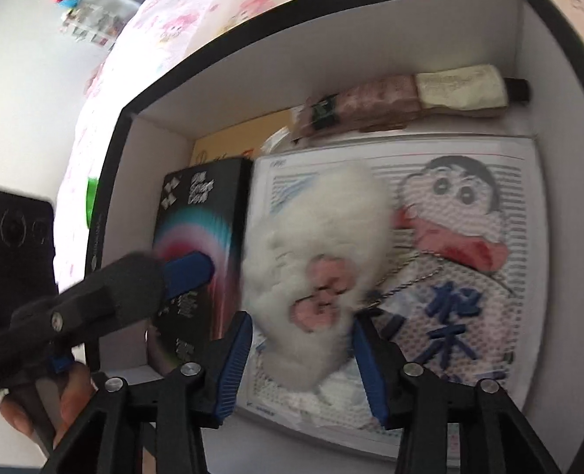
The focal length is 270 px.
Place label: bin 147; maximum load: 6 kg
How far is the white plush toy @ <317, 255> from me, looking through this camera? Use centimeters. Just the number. 10.7
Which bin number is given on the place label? Bin 147
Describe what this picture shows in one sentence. A dark gripper reaches into an open box holding a fluffy white object, a black box with a colourful design, and a flat picture with a cartoon figure and blue markings.
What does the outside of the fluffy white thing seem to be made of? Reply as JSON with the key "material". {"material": "plush fabric"}
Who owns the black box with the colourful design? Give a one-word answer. Unknown
